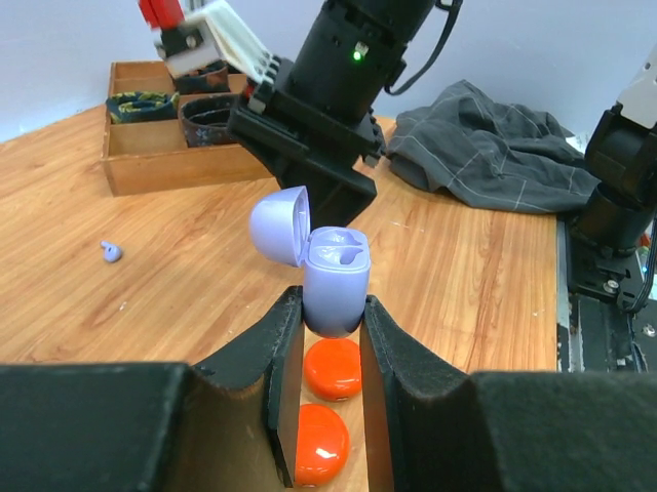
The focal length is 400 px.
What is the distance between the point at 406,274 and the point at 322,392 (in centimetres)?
16.0

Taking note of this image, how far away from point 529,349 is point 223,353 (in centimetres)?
31.9

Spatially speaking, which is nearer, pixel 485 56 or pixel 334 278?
pixel 334 278

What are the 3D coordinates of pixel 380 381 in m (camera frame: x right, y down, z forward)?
(0.008, 0.023, 0.069)

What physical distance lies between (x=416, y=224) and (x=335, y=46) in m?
0.272

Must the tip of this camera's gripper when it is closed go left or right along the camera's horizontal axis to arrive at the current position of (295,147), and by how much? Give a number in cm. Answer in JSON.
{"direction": "left", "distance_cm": 2.2}

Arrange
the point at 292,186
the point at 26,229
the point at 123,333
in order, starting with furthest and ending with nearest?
the point at 26,229 > the point at 123,333 > the point at 292,186

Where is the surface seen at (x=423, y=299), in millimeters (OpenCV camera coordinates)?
(82, 47, 372)

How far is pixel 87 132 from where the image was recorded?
0.573m

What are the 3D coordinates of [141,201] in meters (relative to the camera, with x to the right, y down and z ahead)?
(-0.222, -0.055, 0.457)

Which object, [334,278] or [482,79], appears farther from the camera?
[482,79]

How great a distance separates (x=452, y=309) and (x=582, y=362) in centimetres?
11.3

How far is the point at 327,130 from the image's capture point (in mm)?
237

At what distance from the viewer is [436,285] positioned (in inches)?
15.28

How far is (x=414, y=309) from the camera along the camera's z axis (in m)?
0.362

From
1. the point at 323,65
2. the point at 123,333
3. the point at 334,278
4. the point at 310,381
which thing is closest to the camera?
the point at 334,278

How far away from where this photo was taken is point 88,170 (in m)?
0.498

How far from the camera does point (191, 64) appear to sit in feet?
0.772

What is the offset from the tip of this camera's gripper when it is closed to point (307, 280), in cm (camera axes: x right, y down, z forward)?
(-0.7, -0.9, -3.0)

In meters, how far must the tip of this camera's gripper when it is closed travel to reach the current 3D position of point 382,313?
0.036

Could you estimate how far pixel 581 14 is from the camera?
58.3 centimetres

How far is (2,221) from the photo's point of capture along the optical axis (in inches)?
16.17

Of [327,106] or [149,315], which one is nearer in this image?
[327,106]

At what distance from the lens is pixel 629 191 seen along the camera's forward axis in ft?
1.211

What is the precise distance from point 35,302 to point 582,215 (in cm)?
54.7

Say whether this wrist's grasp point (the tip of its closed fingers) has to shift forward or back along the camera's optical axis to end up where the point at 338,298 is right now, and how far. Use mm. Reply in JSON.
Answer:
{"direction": "back", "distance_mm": 33}

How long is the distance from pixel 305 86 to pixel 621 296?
1.177ft
